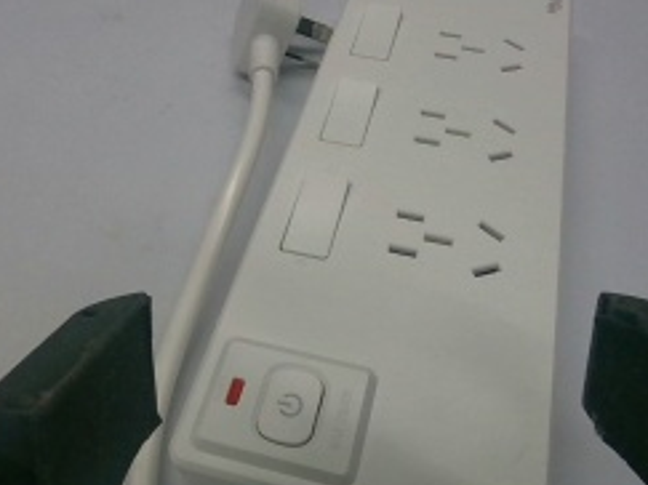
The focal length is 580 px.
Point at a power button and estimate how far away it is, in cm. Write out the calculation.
Position in the image: (294, 390)
Edges: (280, 444), (300, 369)
Size in pixels = √((300 - 280)² + (444 - 369)²) = 78 px
Actual size ≈ 1.8 cm
Distance from the camera = focal length · actual size / size in pixels = 580 · 1.8 / 78 = 13.4 cm
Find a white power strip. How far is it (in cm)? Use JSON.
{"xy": [361, 422], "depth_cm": 13.4}
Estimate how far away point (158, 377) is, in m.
0.157
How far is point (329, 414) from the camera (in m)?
0.135
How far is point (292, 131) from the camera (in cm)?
22.0
